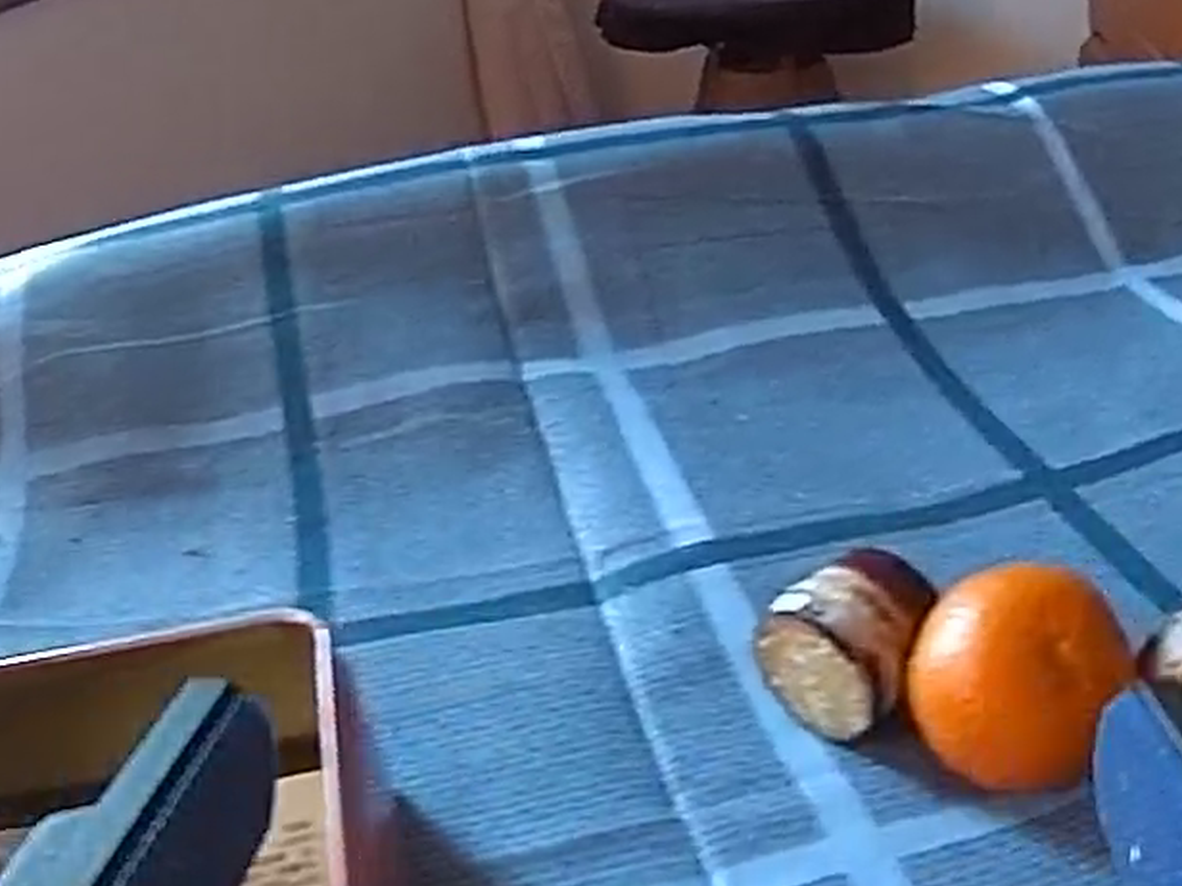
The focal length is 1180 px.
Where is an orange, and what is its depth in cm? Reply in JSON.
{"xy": [1016, 660], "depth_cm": 21.4}
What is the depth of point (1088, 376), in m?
0.38
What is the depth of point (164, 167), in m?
1.54
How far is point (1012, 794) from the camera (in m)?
0.23
